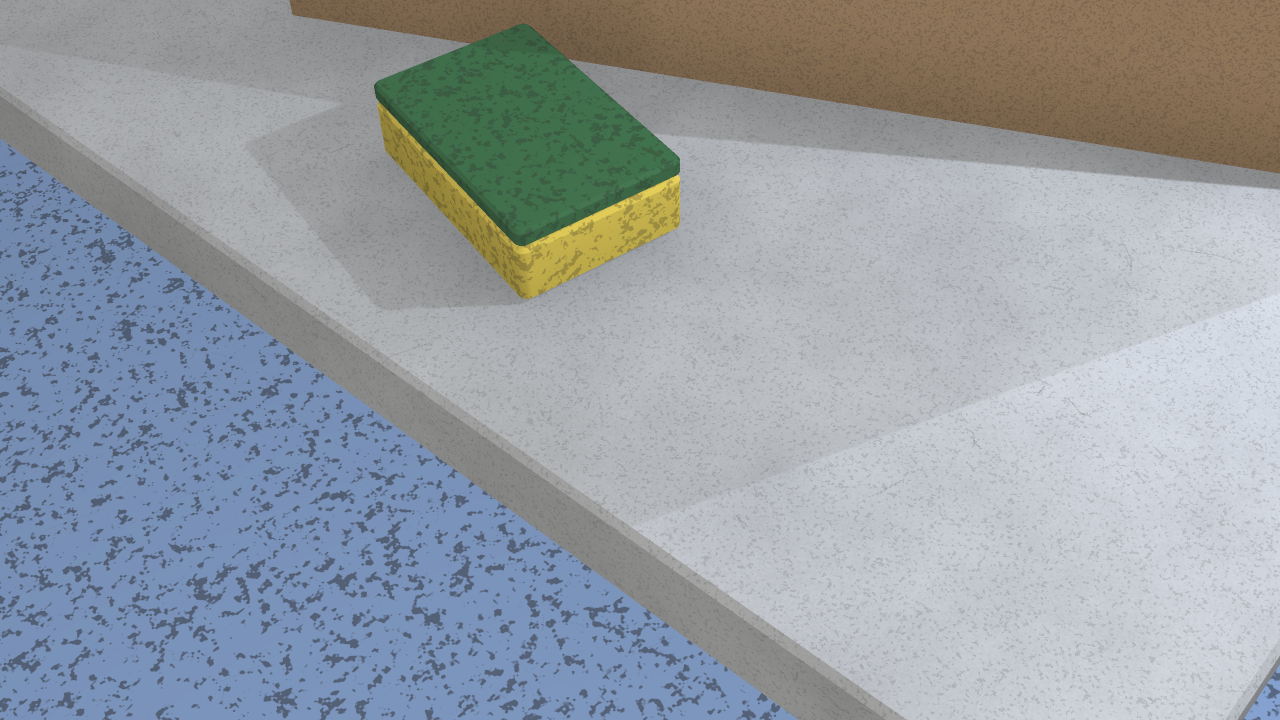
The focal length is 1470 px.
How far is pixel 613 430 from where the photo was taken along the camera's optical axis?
0.389 metres

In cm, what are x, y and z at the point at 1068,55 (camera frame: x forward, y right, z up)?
(44.7, 13.0, 9.2)

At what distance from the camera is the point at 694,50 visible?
1.591 feet

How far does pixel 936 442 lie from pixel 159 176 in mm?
254

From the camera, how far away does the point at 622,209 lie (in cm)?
42.0

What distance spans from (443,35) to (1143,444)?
0.272 metres

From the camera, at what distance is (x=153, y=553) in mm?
1261

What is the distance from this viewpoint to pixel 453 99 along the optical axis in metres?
0.443

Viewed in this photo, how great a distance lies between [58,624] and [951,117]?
0.984 metres

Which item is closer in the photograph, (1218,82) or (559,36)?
(1218,82)

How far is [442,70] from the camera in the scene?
1.485 ft

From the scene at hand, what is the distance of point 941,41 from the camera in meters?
0.456

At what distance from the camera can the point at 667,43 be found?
0.486 m

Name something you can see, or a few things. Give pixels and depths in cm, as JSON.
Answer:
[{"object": "sponge", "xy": [529, 158], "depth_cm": 42.3}]

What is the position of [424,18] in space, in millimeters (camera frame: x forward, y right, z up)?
(507, -74, 118)

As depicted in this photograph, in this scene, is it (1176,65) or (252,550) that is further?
(252,550)

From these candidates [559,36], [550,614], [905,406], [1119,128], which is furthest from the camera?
[550,614]

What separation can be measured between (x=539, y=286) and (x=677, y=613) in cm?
10.4
